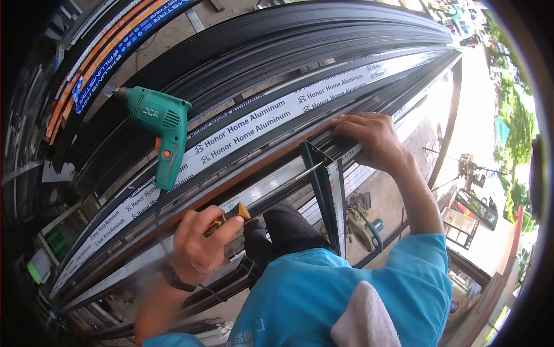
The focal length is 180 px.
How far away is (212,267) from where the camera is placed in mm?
243

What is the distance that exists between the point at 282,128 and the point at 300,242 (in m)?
0.40

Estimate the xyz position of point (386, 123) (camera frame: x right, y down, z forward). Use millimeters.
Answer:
(175, -84, 223)

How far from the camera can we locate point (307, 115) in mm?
366

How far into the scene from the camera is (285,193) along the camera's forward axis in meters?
0.38

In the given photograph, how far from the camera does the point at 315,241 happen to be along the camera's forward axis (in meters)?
0.56

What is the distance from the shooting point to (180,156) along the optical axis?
1.008 ft

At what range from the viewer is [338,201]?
33.5 cm

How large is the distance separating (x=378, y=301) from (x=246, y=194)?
1.000 ft

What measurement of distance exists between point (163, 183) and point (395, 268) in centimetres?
43.2

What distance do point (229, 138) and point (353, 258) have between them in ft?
7.22

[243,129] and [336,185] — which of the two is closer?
[336,185]

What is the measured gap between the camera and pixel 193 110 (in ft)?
1.10

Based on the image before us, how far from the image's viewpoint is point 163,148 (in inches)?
11.13

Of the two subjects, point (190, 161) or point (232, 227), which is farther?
point (190, 161)

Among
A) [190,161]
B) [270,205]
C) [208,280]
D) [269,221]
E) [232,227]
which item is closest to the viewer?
[232,227]

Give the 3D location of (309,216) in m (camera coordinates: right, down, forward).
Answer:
(0.279, 0.293, 1.334)

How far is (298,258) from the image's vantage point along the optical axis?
0.51 metres

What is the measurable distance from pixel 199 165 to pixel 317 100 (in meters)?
0.29

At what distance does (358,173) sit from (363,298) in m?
1.44

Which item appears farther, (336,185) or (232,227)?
(336,185)

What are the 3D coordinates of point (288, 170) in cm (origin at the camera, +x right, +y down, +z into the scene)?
(3.3, -1.7, 37.1)

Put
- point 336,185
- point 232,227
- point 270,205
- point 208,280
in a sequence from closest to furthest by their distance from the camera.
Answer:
point 232,227 < point 336,185 < point 270,205 < point 208,280
